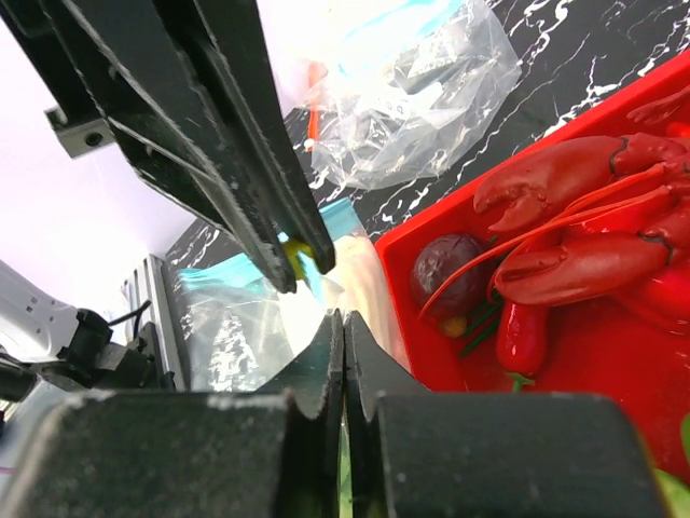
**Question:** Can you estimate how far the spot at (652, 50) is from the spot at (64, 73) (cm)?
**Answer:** ~43.5 cm

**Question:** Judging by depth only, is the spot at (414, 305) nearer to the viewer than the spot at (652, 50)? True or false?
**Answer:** True

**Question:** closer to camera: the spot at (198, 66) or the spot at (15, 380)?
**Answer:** The spot at (198, 66)

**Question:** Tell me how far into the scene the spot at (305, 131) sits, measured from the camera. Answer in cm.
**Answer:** ~68.4 cm

